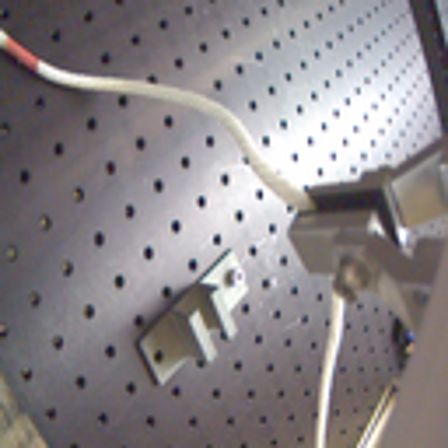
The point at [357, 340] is 0.0 cm above the table.
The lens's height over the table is 22.7 cm.
